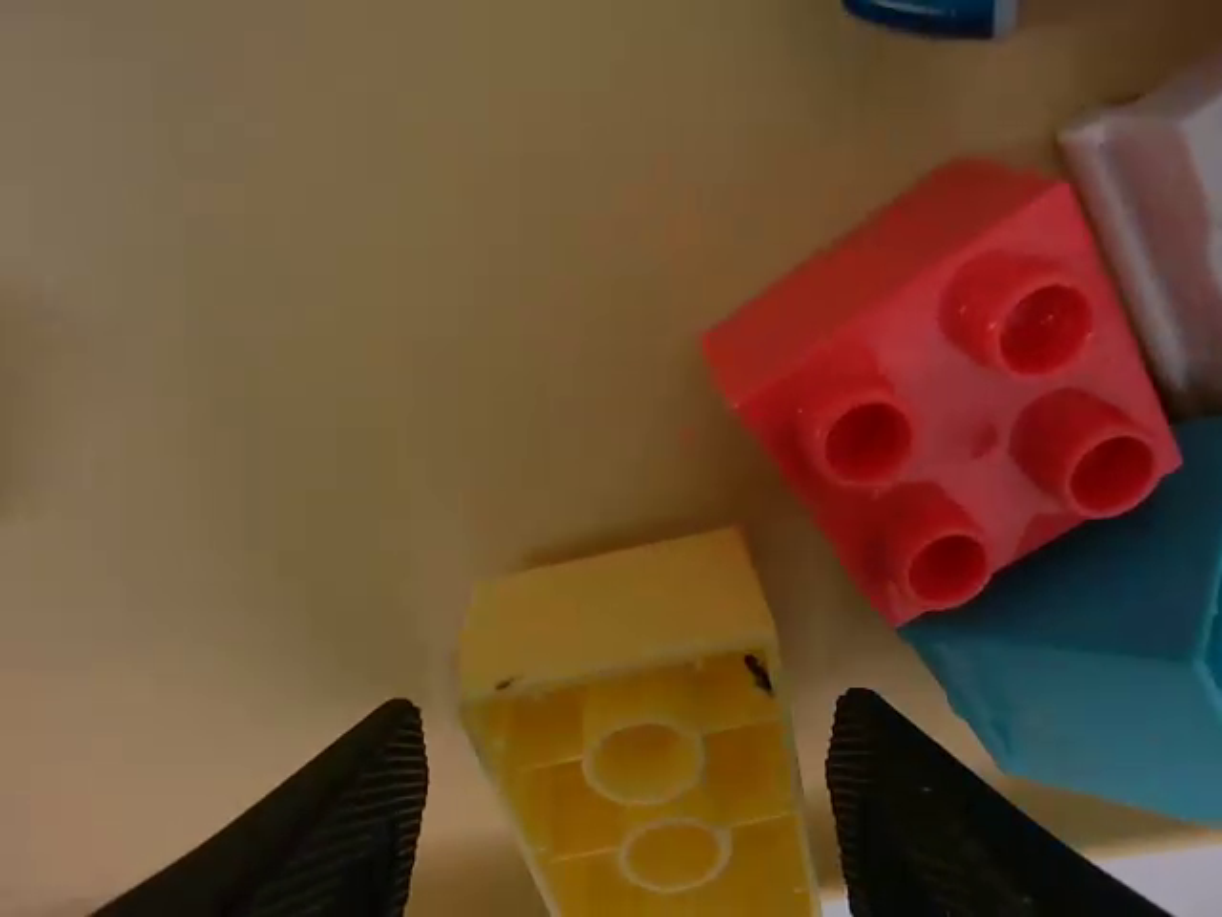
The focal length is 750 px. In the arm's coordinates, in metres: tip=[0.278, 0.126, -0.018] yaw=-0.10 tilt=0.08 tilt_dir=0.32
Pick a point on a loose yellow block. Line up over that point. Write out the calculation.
Loose yellow block: at (621, 619)
Where the gripper would land: (631, 736)
Offset right in the picture: about -0.001 m
Offset up in the picture: about 0.022 m
Picture right, in the arm's axes = (cos(yaw), sin(yaw)) = (cos(-0.10), sin(-0.10)) = (0.995, -0.100)
Picture up, in the arm's axes = (-sin(yaw), cos(yaw)) = (0.100, 0.995)
Move = offset right * picture right + offset up * picture up = -0.001 * (0.995, -0.100) + 0.022 * (0.100, 0.995) = (0.001, 0.022) m
Target = tip + move = (0.278, 0.126) + (0.001, 0.022) = (0.279, 0.148) m
Length of the move = sqrt(0.001^2 + 0.022^2) = 0.022 m
Lined up before moving (within 0.02 m)? 0.022 >= 0.02, so no
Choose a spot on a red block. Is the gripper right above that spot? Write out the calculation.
Red block: at (974, 383)
Where the gripper would land: (631, 736)
Offset right in the picture: about 0.029 m
Offset up in the picture: about 0.050 m
Picture right, in the arm's axes = (cos(yaw), sin(yaw)) = (cos(-0.10), sin(-0.10)) = (0.995, -0.100)
Picture up, in the arm's axes = (-sin(yaw), cos(yaw)) = (0.100, 0.995)
Move = offset right * picture right + offset up * picture up = 0.029 * (0.995, -0.100) + 0.050 * (0.100, 0.995) = (0.034, 0.047) m
Target = tip + move = (0.278, 0.126) + (0.034, 0.047) = (0.312, 0.173) m
Length of the move = sqrt(0.034^2 + 0.047^2) = 0.058 m
Lined up (within 0.02 m)? 0.058 >= 0.02, so no
